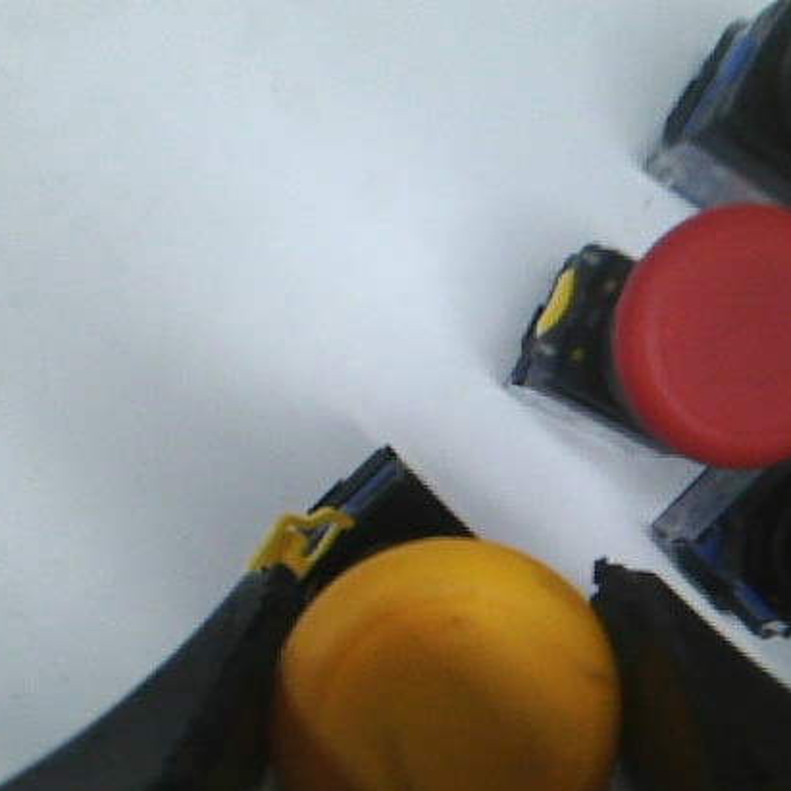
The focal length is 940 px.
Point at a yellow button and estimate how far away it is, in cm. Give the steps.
Location: (445, 711)
Edge pixels: (274, 716), (618, 716)
Apparent size = 618 - 274 = 344 px
Real size ≈ 3.8 cm
Distance = focal length · real size / apparent size = 940 · 3.8 / 344 = 10.4 cm
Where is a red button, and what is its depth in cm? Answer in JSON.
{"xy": [743, 312], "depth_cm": 13.9}
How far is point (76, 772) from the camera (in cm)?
7.3
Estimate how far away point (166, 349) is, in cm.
20.0
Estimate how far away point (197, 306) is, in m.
0.201
